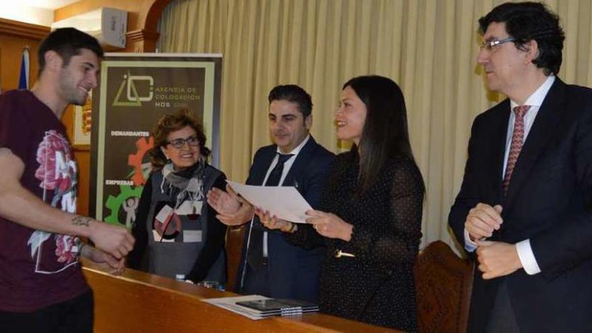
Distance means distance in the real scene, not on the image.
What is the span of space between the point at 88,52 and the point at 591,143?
5.01ft

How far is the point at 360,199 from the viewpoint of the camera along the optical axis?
231cm

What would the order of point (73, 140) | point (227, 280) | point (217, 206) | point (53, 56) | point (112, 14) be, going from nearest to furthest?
point (53, 56), point (217, 206), point (227, 280), point (112, 14), point (73, 140)

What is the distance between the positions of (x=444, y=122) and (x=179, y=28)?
2.60 metres

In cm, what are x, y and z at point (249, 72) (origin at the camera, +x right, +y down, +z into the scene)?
(-32, -66, 470)

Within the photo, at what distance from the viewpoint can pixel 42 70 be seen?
2.10 m

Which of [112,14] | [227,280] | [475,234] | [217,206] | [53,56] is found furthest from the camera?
[112,14]

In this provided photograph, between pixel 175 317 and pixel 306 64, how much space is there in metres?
2.42

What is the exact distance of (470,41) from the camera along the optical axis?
11.5 ft

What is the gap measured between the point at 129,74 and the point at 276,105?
6.99 ft

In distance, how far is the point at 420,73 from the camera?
3.70 m

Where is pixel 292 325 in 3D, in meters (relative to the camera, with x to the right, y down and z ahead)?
(-0.01, 0.45, 1.90)

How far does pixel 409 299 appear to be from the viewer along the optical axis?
2.28 metres

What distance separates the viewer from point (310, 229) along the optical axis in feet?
8.50

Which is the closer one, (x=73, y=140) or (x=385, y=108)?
(x=385, y=108)

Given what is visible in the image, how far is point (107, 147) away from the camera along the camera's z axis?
4797 mm

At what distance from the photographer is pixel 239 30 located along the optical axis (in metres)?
4.81

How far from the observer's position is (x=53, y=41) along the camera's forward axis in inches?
83.4

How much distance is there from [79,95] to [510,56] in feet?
4.30

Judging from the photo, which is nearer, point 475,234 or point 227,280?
point 475,234

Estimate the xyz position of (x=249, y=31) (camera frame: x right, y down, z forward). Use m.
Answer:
(-0.33, -0.95, 4.73)

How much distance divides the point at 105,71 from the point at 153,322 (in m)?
2.83

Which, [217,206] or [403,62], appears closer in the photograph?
[217,206]
